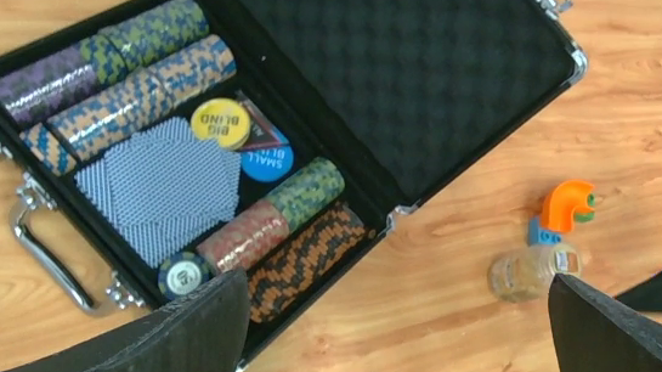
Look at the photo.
How much distance separates the camera from the black case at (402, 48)? Round it.
Around 0.44 metres.
lateral delta fingertips to the bottle
Round it.
Right: 0.12 metres.
How far forward of the tool tip is the bottle, along the tool axis? Round it.
Around 0.20 metres.
